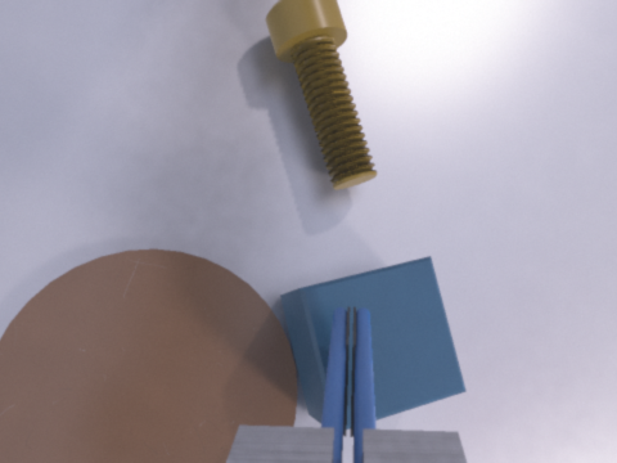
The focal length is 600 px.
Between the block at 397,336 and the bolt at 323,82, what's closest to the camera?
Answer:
The block
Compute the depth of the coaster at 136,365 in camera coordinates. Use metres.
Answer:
0.183 metres
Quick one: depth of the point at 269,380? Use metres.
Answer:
0.189 metres
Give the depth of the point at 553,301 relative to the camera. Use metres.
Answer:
0.215 metres
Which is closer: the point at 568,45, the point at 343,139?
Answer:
The point at 343,139
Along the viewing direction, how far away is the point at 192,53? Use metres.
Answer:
0.205 metres
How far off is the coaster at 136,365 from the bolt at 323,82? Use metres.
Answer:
0.104 metres
